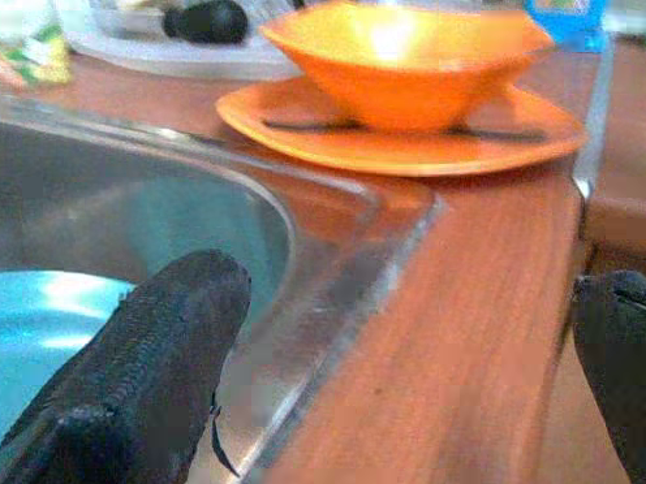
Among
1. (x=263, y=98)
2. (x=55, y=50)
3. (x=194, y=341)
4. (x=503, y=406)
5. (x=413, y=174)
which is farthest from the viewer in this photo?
(x=55, y=50)

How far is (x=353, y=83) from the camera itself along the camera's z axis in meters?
0.297

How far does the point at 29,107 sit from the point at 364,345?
1.102 ft

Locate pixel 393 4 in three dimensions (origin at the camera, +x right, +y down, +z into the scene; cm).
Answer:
(9.3, -31.3, 68.1)

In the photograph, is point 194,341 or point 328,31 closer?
point 194,341

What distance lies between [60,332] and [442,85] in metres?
0.288

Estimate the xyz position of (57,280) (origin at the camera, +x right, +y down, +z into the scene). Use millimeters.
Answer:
(-180, 26, 367)

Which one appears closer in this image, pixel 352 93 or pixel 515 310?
pixel 515 310

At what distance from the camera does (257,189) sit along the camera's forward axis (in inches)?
11.42

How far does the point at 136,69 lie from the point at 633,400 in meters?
0.515

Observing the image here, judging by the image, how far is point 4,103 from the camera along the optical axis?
0.399 metres

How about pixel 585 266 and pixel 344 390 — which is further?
pixel 585 266

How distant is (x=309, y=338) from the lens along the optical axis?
18.0cm

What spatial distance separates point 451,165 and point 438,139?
0.220ft

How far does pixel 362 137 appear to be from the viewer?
338 mm

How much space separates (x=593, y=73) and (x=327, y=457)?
525 millimetres

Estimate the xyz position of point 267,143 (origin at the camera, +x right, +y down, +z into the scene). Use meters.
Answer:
(-0.031, -0.056, 0.302)

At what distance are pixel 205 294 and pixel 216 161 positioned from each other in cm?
24.0

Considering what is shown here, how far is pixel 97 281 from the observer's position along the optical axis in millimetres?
376

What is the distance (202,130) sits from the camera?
1.204 feet

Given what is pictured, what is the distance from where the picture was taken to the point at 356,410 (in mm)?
162

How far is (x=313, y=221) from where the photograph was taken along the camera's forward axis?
0.834 ft

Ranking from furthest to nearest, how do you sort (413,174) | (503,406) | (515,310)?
1. (413,174)
2. (515,310)
3. (503,406)
